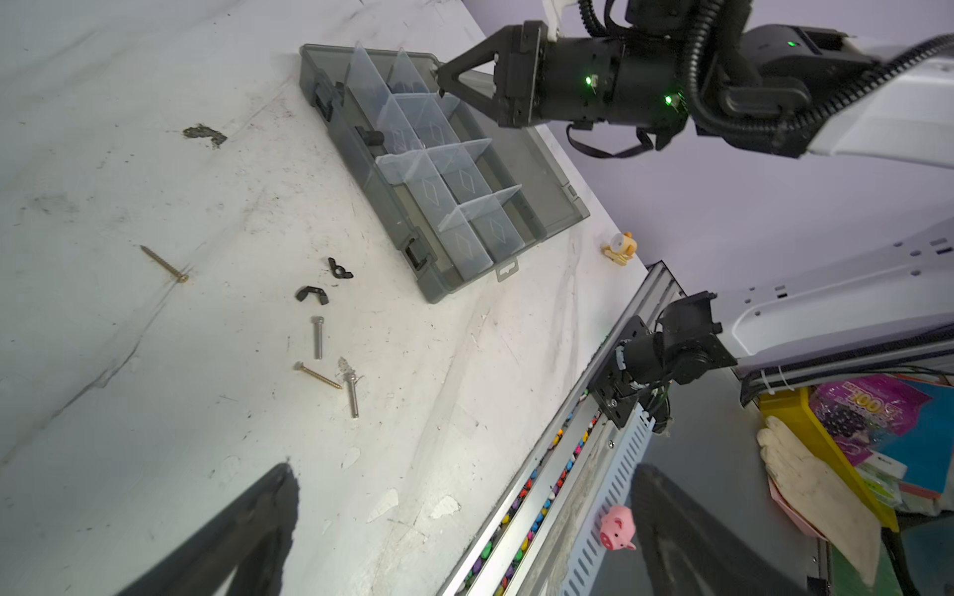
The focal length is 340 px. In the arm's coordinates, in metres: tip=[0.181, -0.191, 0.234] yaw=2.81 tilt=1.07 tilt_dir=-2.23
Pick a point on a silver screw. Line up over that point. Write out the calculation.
Silver screw: at (349, 375)
Where the gripper would land: (323, 496)
Offset right in the image ≈ 0.005 m
Offset up in the image ≈ 0.088 m
Image right, in the arm's axes = (cos(yaw), sin(yaw)) = (cos(2.81), sin(2.81)) = (-0.946, 0.326)
Image up, in the arm's axes = (-sin(yaw), cos(yaw)) = (-0.326, -0.946)
Move = offset right × image right + offset up × image up = 0.005 × (-0.946, 0.326) + 0.088 × (-0.326, -0.946) = (-0.033, -0.082) m
New position = tip + move = (0.181, -0.191) + (-0.033, -0.082) = (0.148, -0.273) m
Distance to move = √((-0.033)² + (-0.082)²) = 0.088 m
Lined up to begin with (within 0.02 m)? 0.088 ≥ 0.02, so no
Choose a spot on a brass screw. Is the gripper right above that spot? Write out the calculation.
Brass screw: at (180, 276)
Where the gripper would land: (323, 496)
Offset right in the image ≈ -0.135 m
Offset up in the image ≈ 0.142 m
Image right, in the arm's axes = (cos(yaw), sin(yaw)) = (cos(2.81), sin(2.81)) = (-0.946, 0.326)
Image up, in the arm's axes = (-sin(yaw), cos(yaw)) = (-0.326, -0.946)
Move = offset right × image right + offset up × image up = -0.135 × (-0.946, 0.326) + 0.142 × (-0.326, -0.946) = (0.081, -0.178) m
New position = tip + move = (0.181, -0.191) + (0.081, -0.178) = (0.262, -0.369) m
Distance to move = √(0.081² + (-0.178)²) = 0.196 m
Lined up (within 0.02 m)? 0.196 ≥ 0.02, so no
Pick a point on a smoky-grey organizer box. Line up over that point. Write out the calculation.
Smoky-grey organizer box: at (465, 209)
Where the gripper would land: (323, 496)
Offset right in the image ≈ 0.095 m
Offset up in the image ≈ 0.271 m
Image right, in the arm's axes = (cos(yaw), sin(yaw)) = (cos(2.81), sin(2.81)) = (-0.946, 0.326)
Image up, in the arm's axes = (-sin(yaw), cos(yaw)) = (-0.326, -0.946)
Move = offset right × image right + offset up × image up = 0.095 × (-0.946, 0.326) + 0.271 × (-0.326, -0.946) = (-0.178, -0.225) m
New position = tip + move = (0.181, -0.191) + (-0.178, -0.225) = (0.003, -0.416) m
Distance to move = √((-0.178)² + (-0.225)²) = 0.287 m
Lined up to begin with (within 0.02 m)? 0.287 ≥ 0.02, so no
